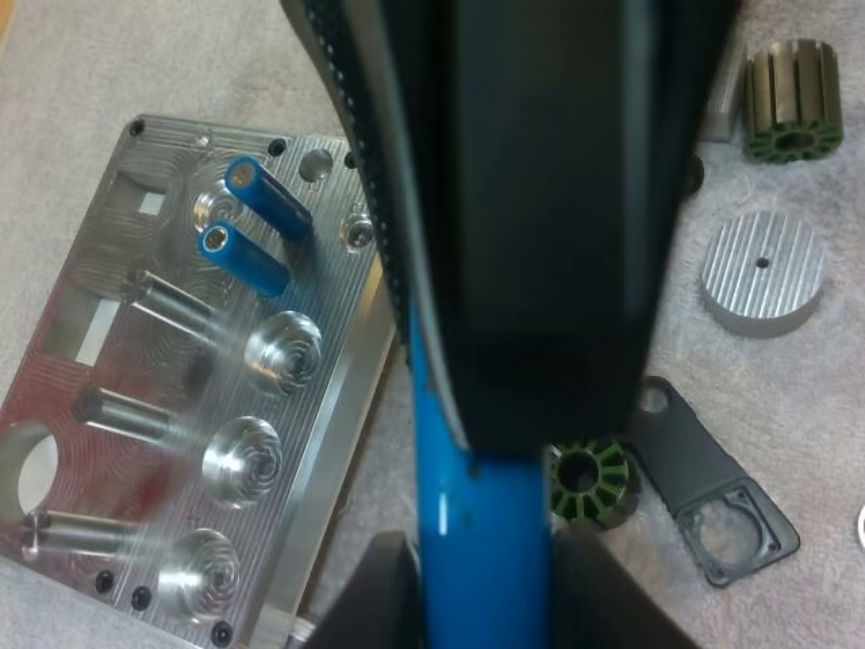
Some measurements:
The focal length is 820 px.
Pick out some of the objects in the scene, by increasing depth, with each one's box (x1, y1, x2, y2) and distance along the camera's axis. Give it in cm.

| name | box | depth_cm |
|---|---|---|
| metal plate | [622, 376, 800, 587] | 33.6 |
| ridged metal disc | [701, 211, 824, 338] | 33.7 |
| metal pin | [73, 387, 173, 443] | 34.2 |
| ridged metal disc | [745, 39, 843, 164] | 34.9 |
| metal pin | [124, 270, 214, 342] | 35.2 |
| metal plate | [0, 116, 393, 646] | 37.0 |

